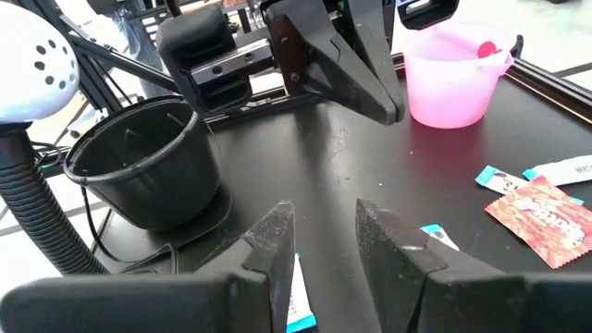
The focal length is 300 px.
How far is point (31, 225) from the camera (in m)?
0.172
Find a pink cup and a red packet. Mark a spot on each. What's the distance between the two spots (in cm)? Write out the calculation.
Pink cup: at (453, 78), depth ≈ 39.5 cm
Red packet: at (537, 212), depth ≈ 31.7 cm
Gap in the image plane ≈ 17.3 cm
Depth gap = 39.5 - 31.7 = 7.8 cm
Total distance = sqrt(gap in the image plane^2 + depth gap^2) = sqrt(17.3^2 + 7.8^2) = 19.0 cm
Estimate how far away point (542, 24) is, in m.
2.354
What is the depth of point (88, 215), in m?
0.391
